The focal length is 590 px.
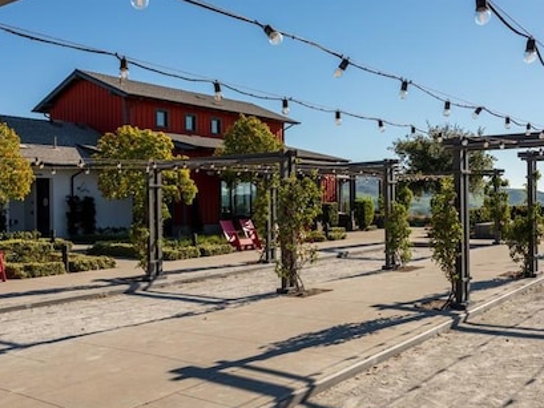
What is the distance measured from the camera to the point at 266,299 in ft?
34.5

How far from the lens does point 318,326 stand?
26.4 feet

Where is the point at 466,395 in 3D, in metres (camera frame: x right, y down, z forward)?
(1.82, 1.79, 5.43)

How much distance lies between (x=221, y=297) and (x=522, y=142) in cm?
601

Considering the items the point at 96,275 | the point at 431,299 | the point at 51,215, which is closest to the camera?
the point at 431,299

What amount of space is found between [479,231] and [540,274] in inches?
447

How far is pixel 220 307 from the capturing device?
389 inches

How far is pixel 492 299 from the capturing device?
32.1 ft

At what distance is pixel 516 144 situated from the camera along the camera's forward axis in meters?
9.84

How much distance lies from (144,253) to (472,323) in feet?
24.9

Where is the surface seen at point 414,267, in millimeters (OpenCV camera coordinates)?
(3495, 1568, 14330)

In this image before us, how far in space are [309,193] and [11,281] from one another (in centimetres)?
681

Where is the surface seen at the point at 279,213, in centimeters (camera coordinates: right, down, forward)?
(16, 17, 1126)

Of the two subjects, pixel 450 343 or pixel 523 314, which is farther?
pixel 523 314

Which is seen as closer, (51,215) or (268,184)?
(268,184)

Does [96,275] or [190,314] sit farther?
[96,275]

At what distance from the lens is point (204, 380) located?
5808 millimetres

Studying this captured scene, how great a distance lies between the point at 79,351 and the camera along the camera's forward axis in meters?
7.20

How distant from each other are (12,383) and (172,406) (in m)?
1.86

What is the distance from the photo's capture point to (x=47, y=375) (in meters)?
6.23

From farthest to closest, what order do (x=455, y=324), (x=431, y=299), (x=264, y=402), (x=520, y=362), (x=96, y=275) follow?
(x=96, y=275) → (x=431, y=299) → (x=455, y=324) → (x=520, y=362) → (x=264, y=402)

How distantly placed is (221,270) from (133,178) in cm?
670

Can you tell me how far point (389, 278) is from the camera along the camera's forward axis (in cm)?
1262
